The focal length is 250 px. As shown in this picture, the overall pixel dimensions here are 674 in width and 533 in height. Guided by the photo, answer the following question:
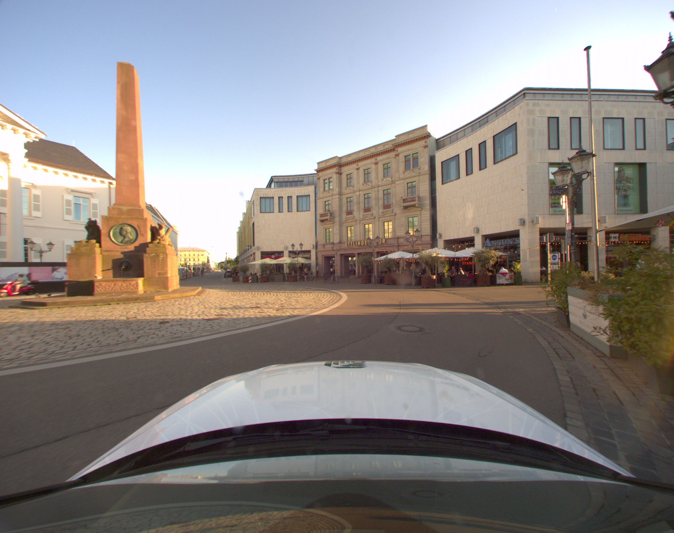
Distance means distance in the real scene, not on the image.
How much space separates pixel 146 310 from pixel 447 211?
26619 millimetres

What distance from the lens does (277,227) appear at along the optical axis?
130ft

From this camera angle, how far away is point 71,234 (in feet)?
96.4

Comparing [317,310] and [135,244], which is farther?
[135,244]

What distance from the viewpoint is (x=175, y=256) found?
14384mm

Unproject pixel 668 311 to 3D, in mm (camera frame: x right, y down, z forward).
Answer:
(3728, 523, 2879)

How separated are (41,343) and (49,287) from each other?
80.3ft

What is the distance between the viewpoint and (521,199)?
19.8 meters

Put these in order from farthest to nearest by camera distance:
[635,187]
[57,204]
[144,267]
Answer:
[57,204] > [635,187] > [144,267]

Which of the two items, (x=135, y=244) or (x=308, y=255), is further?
(x=308, y=255)

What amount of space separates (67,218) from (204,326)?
36.8 metres

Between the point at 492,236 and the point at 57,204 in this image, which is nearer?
the point at 492,236

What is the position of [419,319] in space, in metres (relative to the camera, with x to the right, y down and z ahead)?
(2.15, 1.50, 6.97)

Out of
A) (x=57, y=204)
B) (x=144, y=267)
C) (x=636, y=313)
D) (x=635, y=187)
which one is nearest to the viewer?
(x=636, y=313)

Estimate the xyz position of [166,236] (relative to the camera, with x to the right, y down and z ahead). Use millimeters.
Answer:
(-9249, -1462, 13329)

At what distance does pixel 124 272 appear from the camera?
12.0 meters

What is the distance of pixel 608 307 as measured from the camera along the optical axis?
3535 mm

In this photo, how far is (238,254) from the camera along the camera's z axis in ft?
234

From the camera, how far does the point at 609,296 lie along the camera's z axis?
3560 mm

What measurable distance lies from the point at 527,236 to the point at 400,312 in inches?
682

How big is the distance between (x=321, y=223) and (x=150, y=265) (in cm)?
2727

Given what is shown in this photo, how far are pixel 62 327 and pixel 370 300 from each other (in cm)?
955

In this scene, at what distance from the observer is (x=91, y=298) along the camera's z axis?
34.1ft
